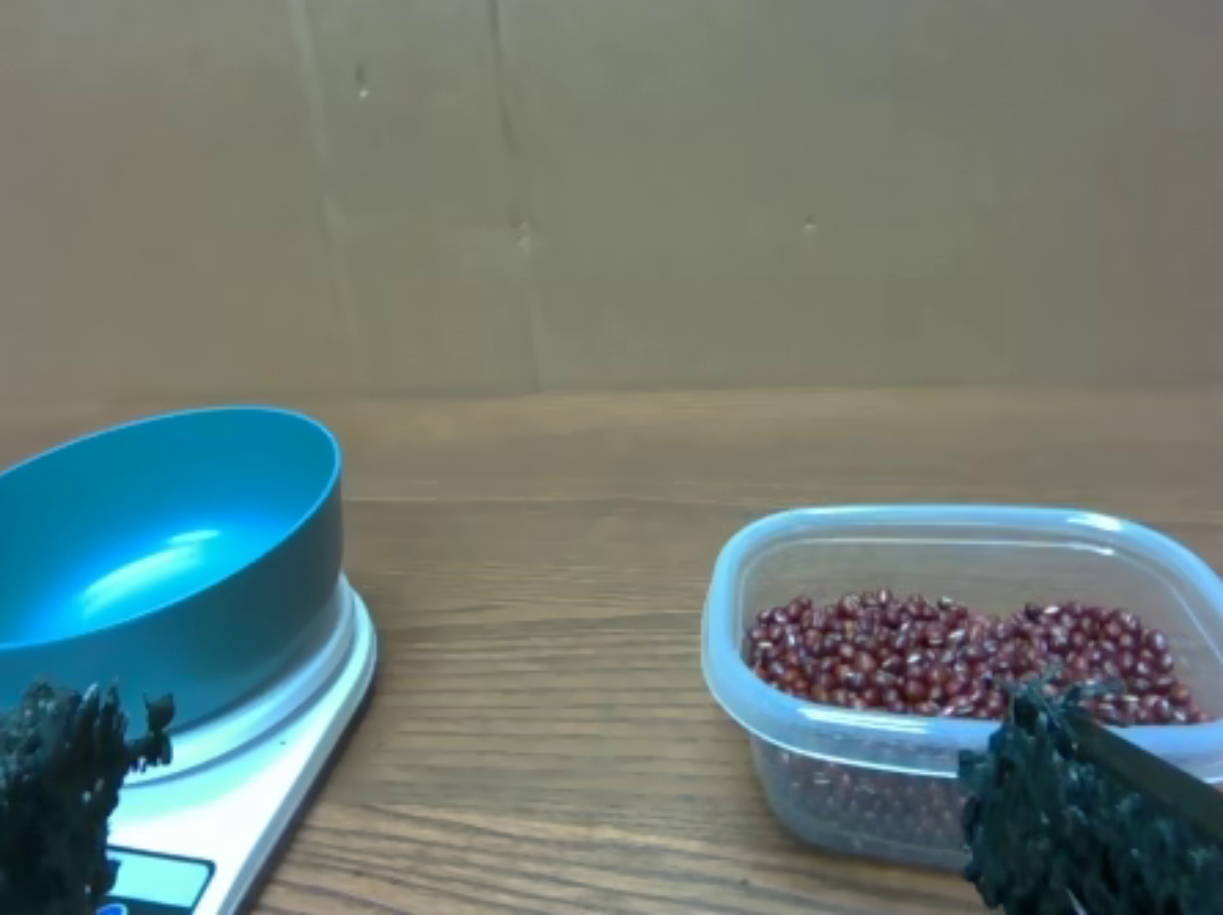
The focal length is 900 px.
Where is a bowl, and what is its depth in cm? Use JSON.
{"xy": [133, 567], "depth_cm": 40.8}
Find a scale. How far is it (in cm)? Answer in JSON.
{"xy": [212, 809], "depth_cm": 30.4}
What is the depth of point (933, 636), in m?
0.307
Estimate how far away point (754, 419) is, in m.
0.579
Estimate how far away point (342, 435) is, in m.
0.624
